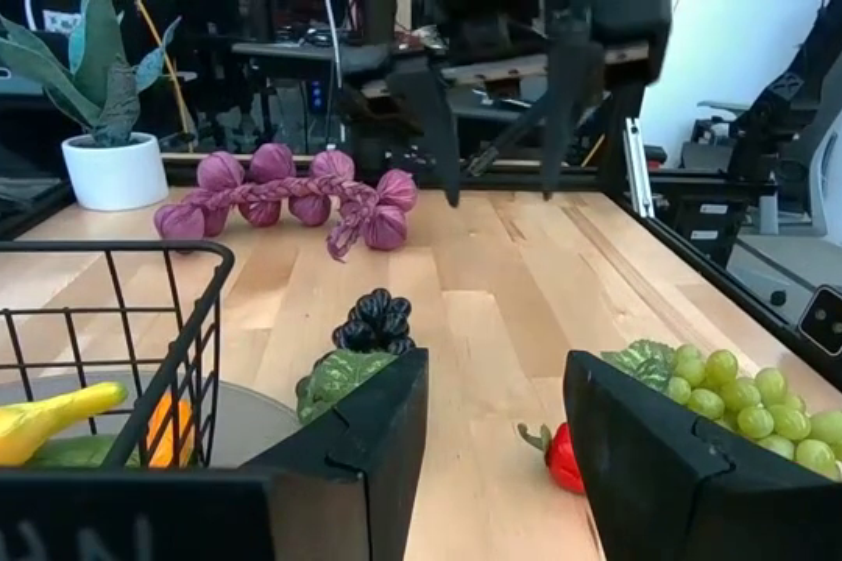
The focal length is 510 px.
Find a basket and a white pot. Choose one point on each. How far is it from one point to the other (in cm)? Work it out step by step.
Basket: at (148, 332), depth ~ 41.1 cm
White pot: at (114, 173), depth ~ 64.8 cm
Difference in the image plane ~ 26.5 cm
Depth difference = 64.8 - 41.1 = 23.7 cm
Straight-line distance = sqrt(difference in the image plane**2 + depth difference**2) = sqrt(26.5**2 + 23.7**2) = 35.6 cm
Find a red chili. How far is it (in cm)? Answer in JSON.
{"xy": [551, 444], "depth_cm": 29.6}
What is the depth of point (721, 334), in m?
0.467
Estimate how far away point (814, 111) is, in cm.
84.3
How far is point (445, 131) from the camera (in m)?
0.315
